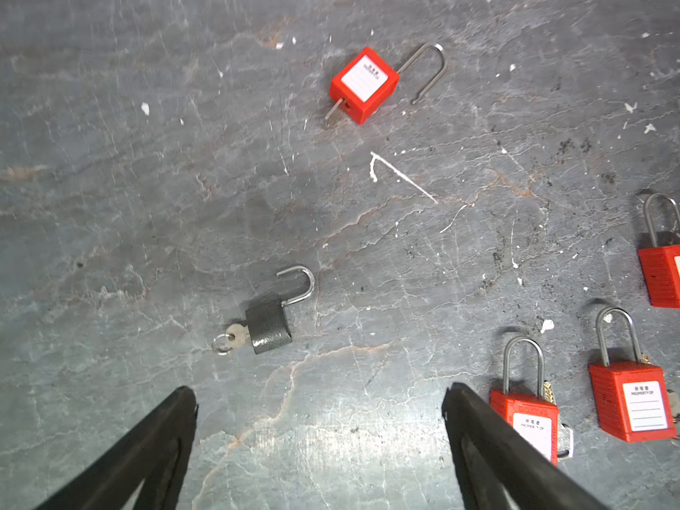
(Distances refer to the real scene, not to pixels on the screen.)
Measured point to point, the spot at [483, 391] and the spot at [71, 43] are 18 in apart.
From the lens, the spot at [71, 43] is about 9 in away.
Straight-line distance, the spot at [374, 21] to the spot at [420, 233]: 8 in.
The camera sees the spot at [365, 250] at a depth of 9 in.
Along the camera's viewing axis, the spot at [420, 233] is 10 in out.
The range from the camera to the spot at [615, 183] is 10 in.
